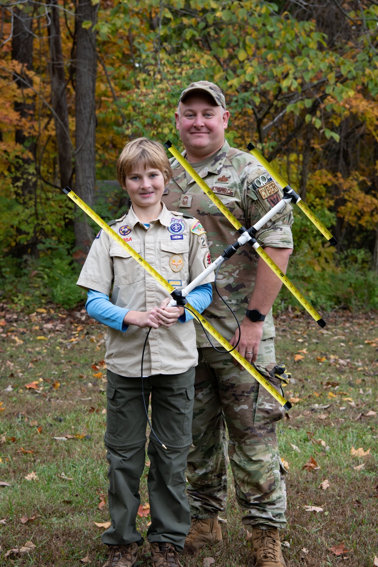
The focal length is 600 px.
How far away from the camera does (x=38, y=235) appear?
12.7m

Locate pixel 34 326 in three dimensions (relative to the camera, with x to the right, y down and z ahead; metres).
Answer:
(-2.46, 0.69, 9.47)

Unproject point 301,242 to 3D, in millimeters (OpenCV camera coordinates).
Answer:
(2451, -884, 12957)

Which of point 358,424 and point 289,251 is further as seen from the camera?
point 358,424

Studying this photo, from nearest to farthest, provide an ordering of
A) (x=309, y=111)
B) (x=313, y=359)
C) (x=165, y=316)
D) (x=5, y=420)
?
(x=165, y=316)
(x=5, y=420)
(x=313, y=359)
(x=309, y=111)

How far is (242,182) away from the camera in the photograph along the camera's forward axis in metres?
3.03

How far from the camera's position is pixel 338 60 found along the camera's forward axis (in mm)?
10207

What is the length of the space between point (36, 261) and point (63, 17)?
6392mm

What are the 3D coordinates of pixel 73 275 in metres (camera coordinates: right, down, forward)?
(-2.19, -0.16, 11.33)

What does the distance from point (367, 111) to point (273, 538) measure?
11714 mm

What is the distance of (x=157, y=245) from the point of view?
2821 mm

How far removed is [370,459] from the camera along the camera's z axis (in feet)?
14.5

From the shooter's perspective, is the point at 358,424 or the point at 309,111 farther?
the point at 309,111

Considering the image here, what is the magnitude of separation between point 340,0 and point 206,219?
12.6 meters

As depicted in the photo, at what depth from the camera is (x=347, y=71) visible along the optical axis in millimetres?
10039

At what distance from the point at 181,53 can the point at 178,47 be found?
3.83ft

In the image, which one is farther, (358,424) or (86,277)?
(358,424)

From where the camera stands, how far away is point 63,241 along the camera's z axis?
40.2 ft

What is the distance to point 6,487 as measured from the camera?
3870mm

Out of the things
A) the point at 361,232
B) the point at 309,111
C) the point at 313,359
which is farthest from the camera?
the point at 361,232

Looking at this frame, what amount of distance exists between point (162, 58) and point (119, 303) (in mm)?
8039

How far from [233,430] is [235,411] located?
4.6 inches

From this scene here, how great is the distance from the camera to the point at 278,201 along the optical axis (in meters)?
2.95
